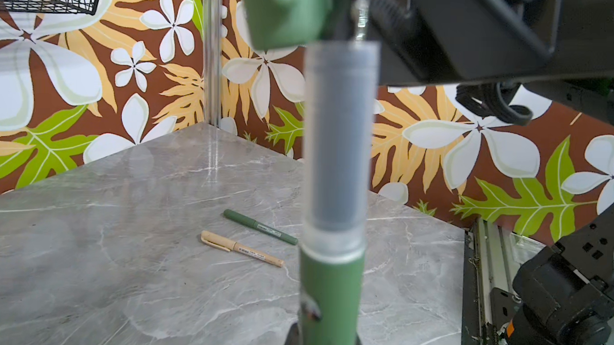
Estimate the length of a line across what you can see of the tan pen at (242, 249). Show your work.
Actual size ≈ 13.6 cm
Edge pixels: (200, 235), (284, 263)
Size in the image = √((284 − 200)² + (263 − 235)²) = 89 px
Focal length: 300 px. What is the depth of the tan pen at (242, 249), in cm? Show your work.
Distance from the camera = focal length × actual size / size in the image = 300 × 13.6 / 89 = 45.8 cm
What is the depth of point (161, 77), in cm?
67.9
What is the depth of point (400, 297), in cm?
44.9
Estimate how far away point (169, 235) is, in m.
0.46
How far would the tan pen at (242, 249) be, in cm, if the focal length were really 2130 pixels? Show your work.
Distance from the camera = focal length × actual size / size in the image = 2130 × 13.6 / 89 = 325.5 cm
